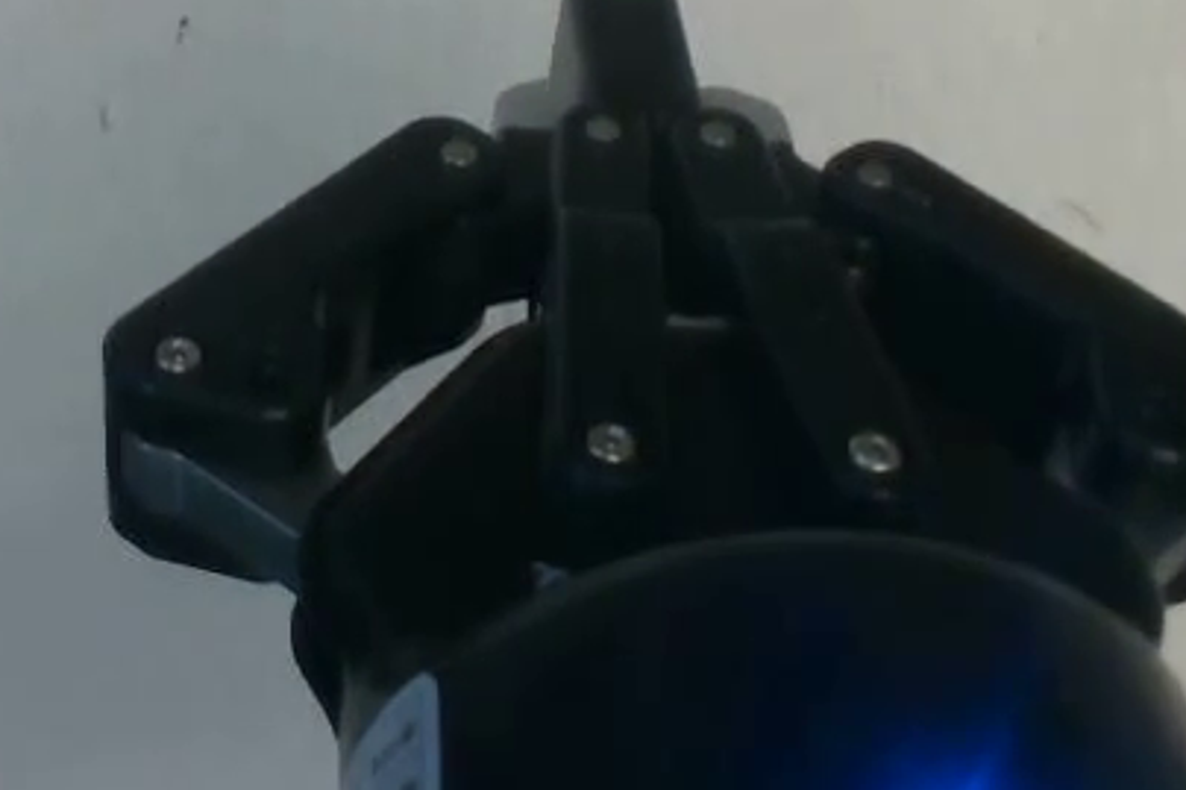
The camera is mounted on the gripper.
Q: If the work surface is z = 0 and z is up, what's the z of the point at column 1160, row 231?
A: 0 millimetres.
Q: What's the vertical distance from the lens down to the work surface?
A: 420 millimetres.
